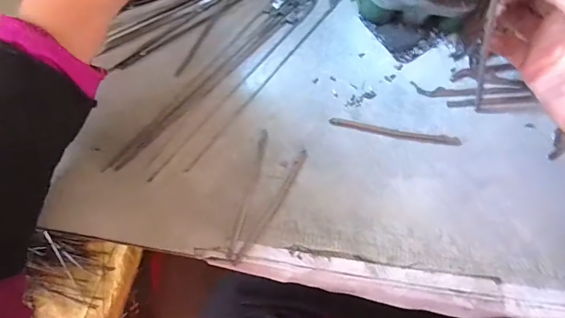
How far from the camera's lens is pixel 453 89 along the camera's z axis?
1.029ft

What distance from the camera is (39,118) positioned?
0.814 feet

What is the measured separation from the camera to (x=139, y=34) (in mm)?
314

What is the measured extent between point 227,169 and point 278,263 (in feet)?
0.259

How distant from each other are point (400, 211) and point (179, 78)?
201 millimetres

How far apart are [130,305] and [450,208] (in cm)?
59.7

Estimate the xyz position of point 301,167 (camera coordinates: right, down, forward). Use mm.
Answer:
(14, 6, 296)

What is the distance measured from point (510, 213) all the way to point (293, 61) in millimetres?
199

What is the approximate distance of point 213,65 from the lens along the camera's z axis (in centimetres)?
31.5

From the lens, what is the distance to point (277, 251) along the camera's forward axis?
0.278 metres

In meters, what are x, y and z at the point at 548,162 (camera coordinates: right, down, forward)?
(0.201, 0.002, 0.303)

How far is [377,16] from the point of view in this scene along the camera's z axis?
0.322 m

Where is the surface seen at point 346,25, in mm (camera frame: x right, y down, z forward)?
(54, -113, 326)

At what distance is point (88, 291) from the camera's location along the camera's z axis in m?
0.468

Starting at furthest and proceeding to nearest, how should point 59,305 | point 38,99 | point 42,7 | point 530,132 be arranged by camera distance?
point 59,305 → point 530,132 → point 38,99 → point 42,7

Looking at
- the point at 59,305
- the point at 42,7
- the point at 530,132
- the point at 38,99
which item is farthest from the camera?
the point at 59,305

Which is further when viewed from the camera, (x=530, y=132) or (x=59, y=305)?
(x=59, y=305)

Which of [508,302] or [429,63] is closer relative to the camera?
[508,302]

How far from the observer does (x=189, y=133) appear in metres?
0.302

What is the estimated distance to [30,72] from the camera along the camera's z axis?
9.50 inches

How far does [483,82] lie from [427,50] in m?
0.050

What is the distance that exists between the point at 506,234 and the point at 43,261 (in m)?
0.492
